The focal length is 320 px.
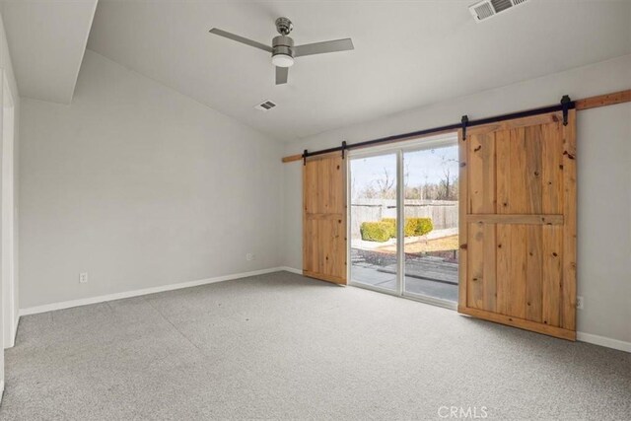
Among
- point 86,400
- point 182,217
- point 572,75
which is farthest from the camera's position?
point 182,217

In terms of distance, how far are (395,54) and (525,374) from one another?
3.03m

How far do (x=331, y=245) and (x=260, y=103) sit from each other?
8.14 ft

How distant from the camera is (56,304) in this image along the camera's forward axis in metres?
3.96

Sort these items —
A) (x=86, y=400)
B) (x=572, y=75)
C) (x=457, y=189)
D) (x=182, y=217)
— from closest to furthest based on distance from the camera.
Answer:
(x=86, y=400), (x=572, y=75), (x=457, y=189), (x=182, y=217)

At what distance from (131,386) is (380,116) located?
4142 mm

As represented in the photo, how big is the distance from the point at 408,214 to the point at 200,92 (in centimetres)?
351

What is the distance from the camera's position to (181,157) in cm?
500

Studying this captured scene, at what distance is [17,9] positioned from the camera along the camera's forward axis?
7.15 ft

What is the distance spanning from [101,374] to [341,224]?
3589mm

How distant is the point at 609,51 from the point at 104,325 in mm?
5451

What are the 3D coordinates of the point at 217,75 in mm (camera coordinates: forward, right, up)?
(4242, -1287, 1773)

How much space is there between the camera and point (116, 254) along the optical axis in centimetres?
442

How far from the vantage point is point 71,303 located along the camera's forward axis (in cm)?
406

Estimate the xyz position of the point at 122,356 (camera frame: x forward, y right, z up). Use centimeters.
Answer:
(272, -162, -123)

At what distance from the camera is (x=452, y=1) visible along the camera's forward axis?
255 cm

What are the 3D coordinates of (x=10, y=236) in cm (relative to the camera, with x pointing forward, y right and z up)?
(310, -292, -25)

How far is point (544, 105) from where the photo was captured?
3182 millimetres

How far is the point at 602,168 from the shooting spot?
2883 millimetres

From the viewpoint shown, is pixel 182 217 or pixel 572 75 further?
pixel 182 217

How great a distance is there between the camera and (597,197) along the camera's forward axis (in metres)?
2.91

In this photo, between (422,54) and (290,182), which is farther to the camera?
(290,182)

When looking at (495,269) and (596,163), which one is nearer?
(596,163)
